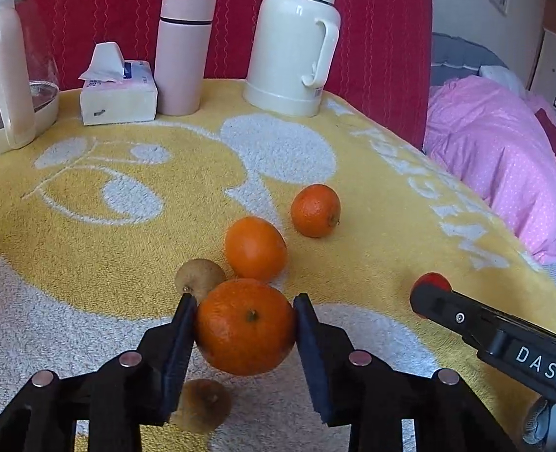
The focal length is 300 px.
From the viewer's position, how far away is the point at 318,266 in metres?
0.216

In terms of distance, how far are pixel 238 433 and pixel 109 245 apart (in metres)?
0.145

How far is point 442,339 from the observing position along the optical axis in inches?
7.36

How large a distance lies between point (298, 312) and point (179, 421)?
73mm

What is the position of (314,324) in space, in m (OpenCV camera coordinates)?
(0.013, 0.033, 0.098)

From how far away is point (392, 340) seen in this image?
0.180 metres

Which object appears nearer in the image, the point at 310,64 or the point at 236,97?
the point at 310,64

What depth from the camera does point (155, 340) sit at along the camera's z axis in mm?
82

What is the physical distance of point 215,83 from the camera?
1.523ft

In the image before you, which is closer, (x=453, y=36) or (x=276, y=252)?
(x=276, y=252)

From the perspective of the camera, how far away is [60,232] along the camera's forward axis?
0.176 metres

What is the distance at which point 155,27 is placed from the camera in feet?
1.848

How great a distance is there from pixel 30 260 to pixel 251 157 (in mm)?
221

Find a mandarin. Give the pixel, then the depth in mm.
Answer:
[246,326], 97 mm

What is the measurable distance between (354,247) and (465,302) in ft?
0.380

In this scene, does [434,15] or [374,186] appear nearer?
[374,186]

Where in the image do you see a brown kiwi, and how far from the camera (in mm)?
[202,403], 109 mm

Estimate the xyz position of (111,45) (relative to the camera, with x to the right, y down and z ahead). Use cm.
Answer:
(-22.7, -25.9, 32.0)

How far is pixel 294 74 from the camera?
0.394 m
